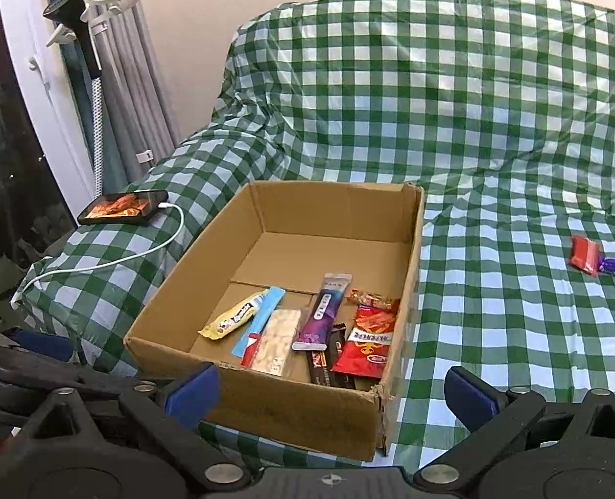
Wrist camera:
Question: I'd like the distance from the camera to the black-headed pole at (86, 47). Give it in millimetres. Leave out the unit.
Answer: 688

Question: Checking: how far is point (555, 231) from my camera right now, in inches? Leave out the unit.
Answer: 21.8

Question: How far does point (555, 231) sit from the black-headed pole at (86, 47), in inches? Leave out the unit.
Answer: 43.8

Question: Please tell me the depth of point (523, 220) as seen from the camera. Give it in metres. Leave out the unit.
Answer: 0.592

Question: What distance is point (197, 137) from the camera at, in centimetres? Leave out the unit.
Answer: 75.4

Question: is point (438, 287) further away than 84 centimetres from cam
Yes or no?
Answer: no

